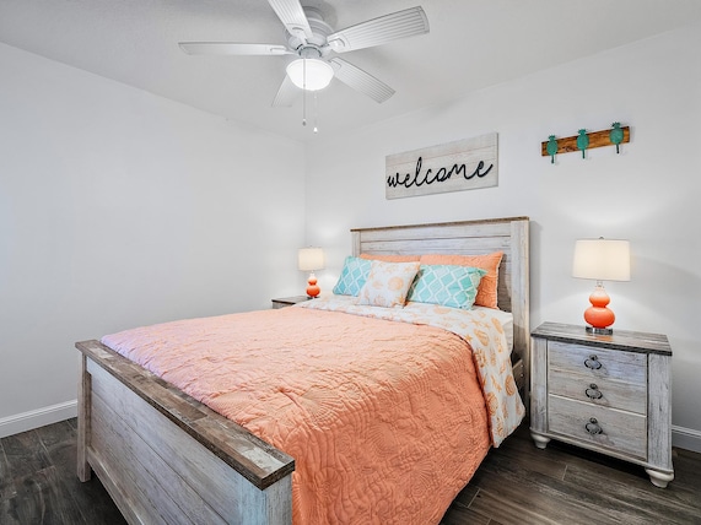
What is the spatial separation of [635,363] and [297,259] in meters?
3.17

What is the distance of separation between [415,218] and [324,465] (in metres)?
2.55

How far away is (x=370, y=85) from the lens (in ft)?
7.10

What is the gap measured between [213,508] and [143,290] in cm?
243

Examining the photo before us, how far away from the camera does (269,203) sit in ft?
12.6

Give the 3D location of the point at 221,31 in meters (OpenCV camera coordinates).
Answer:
(-0.75, -1.35, 2.09)

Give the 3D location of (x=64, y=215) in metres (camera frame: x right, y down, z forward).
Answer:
(-2.00, -0.33, 2.54)

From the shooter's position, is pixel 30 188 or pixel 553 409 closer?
pixel 553 409

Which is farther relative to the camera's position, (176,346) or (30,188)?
(30,188)

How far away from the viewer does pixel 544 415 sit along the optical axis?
6.57 feet

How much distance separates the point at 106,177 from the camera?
2724 mm

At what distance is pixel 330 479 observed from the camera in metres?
0.95

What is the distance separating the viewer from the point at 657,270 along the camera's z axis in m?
2.09

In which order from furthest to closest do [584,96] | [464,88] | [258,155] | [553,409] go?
1. [258,155]
2. [464,88]
3. [584,96]
4. [553,409]

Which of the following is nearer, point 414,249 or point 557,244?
point 557,244

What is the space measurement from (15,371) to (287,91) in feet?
8.34

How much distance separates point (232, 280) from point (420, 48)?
255 cm

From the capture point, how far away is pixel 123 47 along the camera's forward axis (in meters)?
2.29

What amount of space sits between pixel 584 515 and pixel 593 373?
2.24ft

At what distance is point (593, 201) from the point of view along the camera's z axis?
2.30 m

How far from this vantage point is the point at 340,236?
3.85 metres

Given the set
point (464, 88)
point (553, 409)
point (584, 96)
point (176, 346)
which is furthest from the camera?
point (464, 88)

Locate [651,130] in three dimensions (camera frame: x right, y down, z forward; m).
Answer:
(1.84, -0.81, 2.11)
